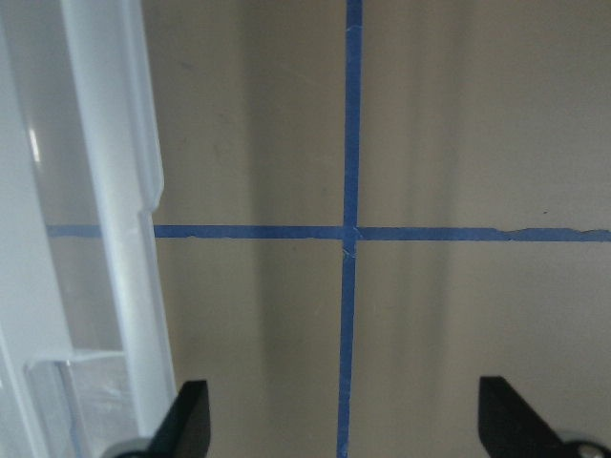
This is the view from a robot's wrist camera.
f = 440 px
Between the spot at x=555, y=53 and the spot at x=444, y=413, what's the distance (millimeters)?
283
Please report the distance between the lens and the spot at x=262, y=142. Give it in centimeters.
30.0
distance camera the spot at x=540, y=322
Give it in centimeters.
33.8
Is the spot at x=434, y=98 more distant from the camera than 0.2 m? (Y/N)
Y
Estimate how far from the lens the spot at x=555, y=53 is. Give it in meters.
0.276
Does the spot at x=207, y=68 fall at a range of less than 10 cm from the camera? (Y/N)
N
